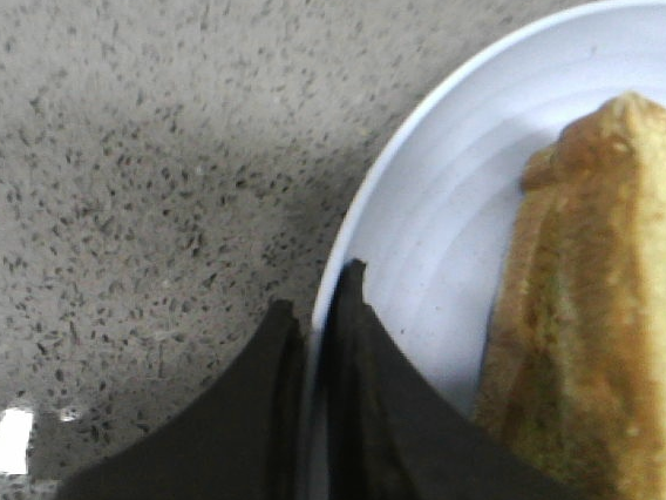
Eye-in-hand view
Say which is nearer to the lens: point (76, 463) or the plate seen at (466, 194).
point (76, 463)
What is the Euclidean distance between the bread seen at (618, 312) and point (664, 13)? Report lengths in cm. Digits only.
9.4
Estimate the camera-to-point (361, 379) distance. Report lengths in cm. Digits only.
9.2
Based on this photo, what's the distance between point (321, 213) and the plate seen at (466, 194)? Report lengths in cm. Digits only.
4.2
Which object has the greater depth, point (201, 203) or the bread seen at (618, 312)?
point (201, 203)
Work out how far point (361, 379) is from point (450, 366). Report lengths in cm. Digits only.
7.6
